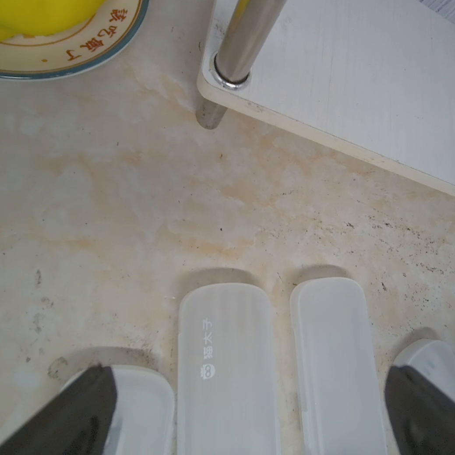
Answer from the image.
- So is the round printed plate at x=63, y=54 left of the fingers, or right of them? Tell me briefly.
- Hmm, left.
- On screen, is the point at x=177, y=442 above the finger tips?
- No.
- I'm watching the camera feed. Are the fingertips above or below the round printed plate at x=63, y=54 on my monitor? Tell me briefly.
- In the shot, the fingertips are below the round printed plate at x=63, y=54.
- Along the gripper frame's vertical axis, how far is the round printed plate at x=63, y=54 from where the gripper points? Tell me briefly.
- Approximately 8.5cm up.
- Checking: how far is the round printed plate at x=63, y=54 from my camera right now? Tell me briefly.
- About 22.0cm from the camera.
